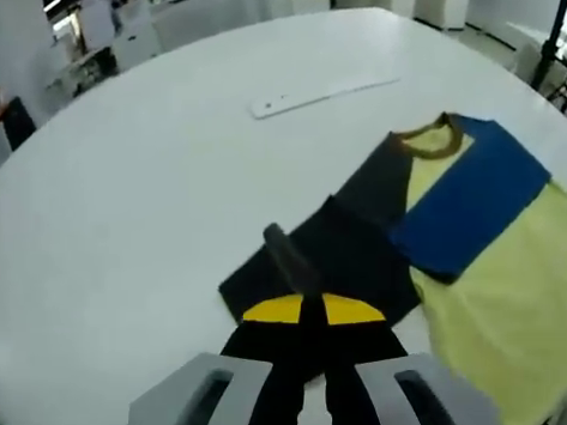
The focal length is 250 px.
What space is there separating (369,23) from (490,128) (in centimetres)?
59.8

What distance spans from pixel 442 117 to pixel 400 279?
278mm

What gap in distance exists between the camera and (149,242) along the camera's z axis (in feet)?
0.958

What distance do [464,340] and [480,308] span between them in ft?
0.125

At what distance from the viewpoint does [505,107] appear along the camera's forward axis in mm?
343

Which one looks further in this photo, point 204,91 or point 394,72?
point 204,91

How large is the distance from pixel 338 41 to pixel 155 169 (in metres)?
0.548

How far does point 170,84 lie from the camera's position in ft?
1.787

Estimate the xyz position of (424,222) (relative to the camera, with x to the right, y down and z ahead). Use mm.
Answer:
(150, 13, 242)

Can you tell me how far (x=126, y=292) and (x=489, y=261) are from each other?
1.367 ft

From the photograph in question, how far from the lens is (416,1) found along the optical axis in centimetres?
245.8

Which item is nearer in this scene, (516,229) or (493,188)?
(516,229)

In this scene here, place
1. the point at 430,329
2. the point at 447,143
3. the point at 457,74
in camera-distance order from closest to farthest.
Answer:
the point at 430,329, the point at 447,143, the point at 457,74

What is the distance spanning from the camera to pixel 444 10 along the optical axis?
220.4 centimetres

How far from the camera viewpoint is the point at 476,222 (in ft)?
0.755

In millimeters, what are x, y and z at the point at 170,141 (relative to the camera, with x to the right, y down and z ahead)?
(-198, -117, 399)

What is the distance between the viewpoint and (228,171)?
0.338 m

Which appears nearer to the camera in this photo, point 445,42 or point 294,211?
point 294,211

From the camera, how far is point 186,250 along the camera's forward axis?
0.279m

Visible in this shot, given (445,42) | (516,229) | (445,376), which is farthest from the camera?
(445,42)

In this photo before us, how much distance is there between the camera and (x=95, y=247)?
29.8cm

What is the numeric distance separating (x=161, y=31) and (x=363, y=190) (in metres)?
0.936

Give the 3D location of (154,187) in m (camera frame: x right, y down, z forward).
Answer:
(-0.193, -0.033, 0.343)
